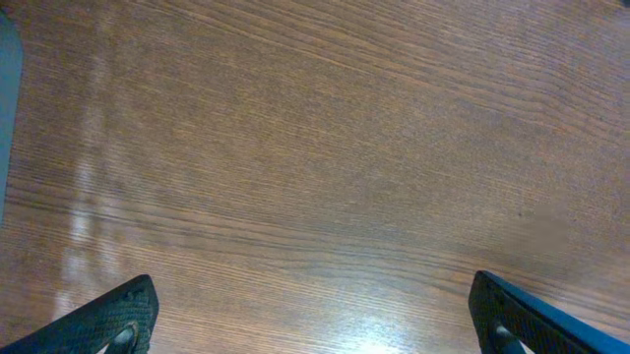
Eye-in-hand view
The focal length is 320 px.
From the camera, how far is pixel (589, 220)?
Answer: About 28.6 cm.
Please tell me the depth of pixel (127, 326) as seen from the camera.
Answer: About 8.1 cm.
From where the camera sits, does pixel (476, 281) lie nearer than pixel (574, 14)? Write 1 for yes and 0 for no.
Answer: 1
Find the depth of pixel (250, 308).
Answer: About 26.6 cm.
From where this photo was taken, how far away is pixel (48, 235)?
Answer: About 24.2 cm.
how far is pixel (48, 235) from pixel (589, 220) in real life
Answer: About 45.4 cm.
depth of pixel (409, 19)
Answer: About 24.7 cm.
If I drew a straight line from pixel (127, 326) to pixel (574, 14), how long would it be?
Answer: About 36.0 cm.
